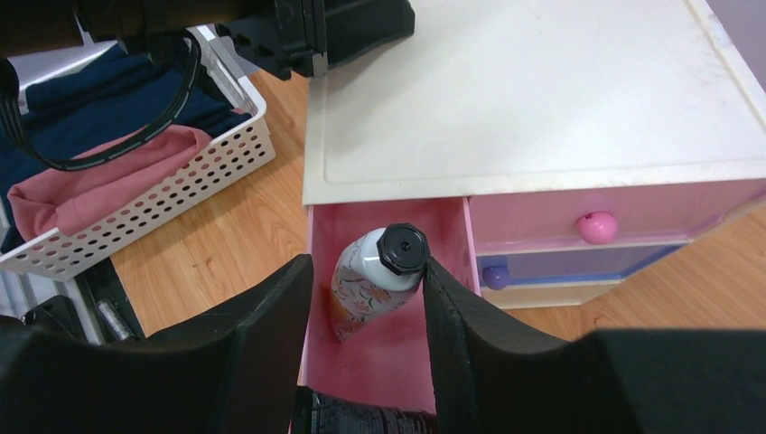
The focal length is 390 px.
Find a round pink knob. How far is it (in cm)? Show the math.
Location: (597, 225)
Edge pixels: (580, 234), (616, 222)
Size in pixels = sqrt((616 - 580)^2 + (234 - 222)^2) = 38 px
Real size: about 1.9 cm
Depth = focal length * real size / size in pixels = 390 * 1.9 / 38 = 19.5 cm
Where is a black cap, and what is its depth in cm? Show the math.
Location: (403, 244)
Edge pixels: (397, 223), (408, 273)
Size in pixels = sqrt((408 - 397)^2 + (273 - 223)^2) = 51 px
Real size: about 1.8 cm
Depth = focal length * real size / size in pixels = 390 * 1.8 / 51 = 13.8 cm
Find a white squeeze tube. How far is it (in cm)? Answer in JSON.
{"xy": [381, 262], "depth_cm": 13.4}
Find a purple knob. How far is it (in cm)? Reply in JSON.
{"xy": [496, 276], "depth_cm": 27.4}
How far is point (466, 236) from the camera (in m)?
0.17
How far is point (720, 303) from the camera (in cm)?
37.9
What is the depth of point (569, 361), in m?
0.04
